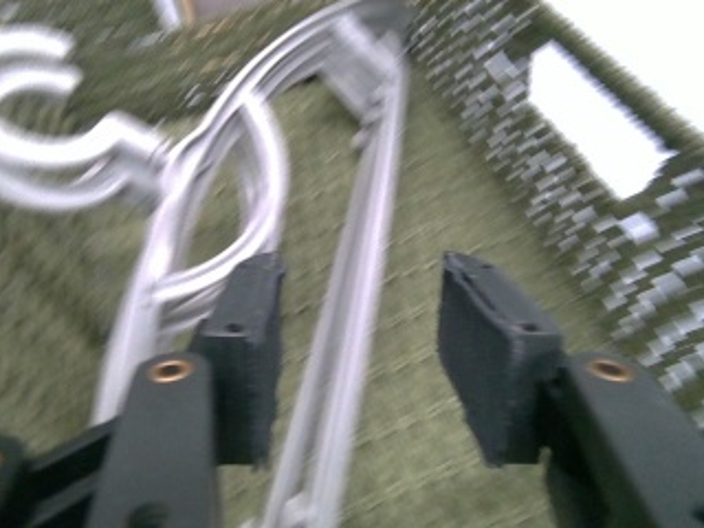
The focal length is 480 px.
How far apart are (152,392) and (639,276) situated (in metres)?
0.211

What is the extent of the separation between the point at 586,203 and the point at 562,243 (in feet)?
0.105

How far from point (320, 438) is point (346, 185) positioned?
6.05 inches

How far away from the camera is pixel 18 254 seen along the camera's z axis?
0.641ft

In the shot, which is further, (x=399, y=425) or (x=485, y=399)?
(x=399, y=425)

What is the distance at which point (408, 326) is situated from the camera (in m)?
0.250

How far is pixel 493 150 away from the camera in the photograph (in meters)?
0.289

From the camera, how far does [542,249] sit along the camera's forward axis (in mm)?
272

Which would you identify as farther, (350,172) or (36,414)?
(350,172)

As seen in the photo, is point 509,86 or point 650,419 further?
point 509,86

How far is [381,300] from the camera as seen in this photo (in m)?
0.258

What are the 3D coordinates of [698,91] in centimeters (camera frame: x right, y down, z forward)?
(24.0, -12.1, 35.2)

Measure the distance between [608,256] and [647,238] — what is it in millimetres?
27

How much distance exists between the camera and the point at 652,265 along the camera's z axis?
20.2 centimetres

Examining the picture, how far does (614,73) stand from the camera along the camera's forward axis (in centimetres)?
18.6

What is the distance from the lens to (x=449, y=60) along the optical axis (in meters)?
0.305

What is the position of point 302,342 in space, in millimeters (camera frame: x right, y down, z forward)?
(-26, 40, 246)
